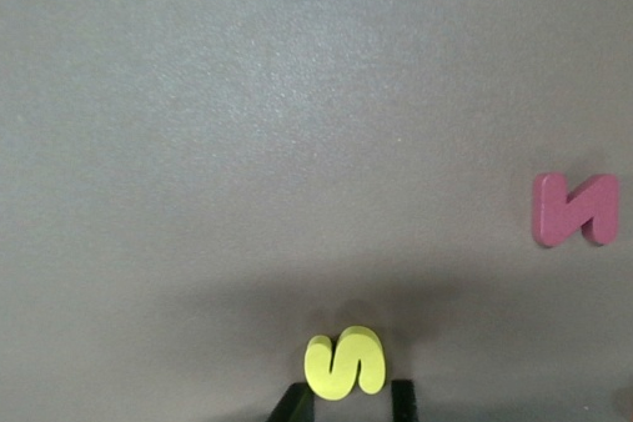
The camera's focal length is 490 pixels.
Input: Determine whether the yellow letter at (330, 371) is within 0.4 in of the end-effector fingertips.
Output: no
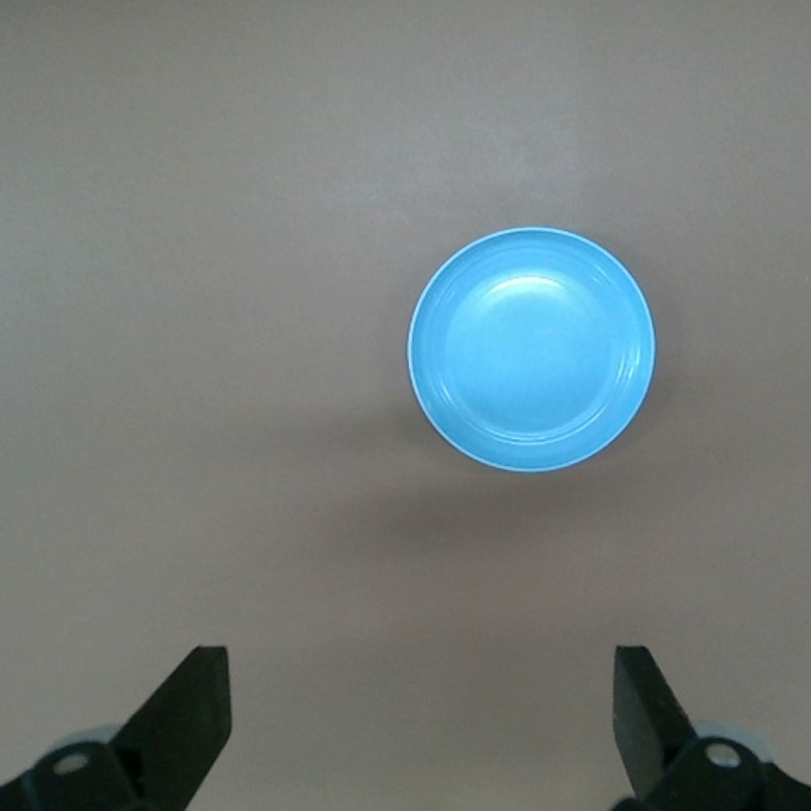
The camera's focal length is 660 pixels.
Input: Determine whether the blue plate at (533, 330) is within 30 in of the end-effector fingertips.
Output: yes
